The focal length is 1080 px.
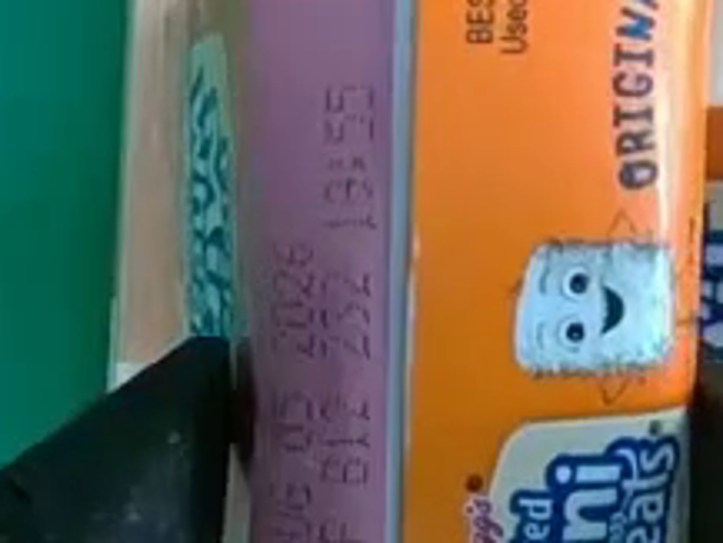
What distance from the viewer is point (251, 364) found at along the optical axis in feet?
0.30

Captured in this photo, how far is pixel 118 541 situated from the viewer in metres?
0.07

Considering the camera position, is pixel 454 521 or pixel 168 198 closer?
pixel 454 521

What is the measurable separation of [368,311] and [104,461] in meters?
0.02

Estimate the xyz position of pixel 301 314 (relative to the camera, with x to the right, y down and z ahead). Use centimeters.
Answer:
(-0.5, 0.3, 8.6)

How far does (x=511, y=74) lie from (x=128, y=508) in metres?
0.04

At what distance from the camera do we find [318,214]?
0.278 feet

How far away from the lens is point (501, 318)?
8.6 cm

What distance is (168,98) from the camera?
0.20 meters

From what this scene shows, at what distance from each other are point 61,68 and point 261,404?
0.529 ft

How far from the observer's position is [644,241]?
0.09 meters

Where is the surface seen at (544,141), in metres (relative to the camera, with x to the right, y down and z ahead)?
(0.014, -0.010, 0.084)

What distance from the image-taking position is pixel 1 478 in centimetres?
7.6

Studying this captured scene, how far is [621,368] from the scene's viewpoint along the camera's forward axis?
8.8 centimetres

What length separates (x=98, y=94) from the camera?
0.23 m

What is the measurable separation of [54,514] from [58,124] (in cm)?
17.4

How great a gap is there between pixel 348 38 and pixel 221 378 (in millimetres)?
33

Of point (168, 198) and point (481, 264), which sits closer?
point (481, 264)

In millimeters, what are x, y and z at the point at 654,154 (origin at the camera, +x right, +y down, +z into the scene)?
(23, -9, 85)
